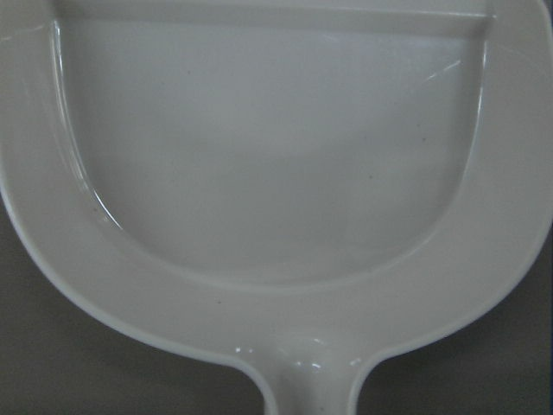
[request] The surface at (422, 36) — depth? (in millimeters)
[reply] 202 mm.
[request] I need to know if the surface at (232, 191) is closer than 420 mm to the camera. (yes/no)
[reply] Yes.
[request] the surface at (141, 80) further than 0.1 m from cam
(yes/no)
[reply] Yes.
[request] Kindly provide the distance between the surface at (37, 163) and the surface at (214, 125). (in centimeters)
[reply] 8 cm.
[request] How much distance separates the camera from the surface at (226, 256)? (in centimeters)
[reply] 19 cm.
